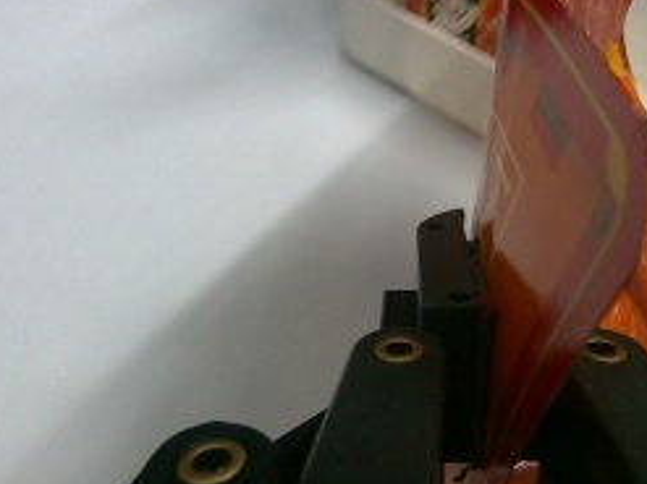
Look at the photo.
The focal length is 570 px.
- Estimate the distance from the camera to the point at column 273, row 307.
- Roughly 0.24 m
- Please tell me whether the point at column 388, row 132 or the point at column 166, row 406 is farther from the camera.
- The point at column 388, row 132
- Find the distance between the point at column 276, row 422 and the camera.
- Roughly 0.21 m
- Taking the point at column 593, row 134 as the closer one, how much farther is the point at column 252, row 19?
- Roughly 0.29 m
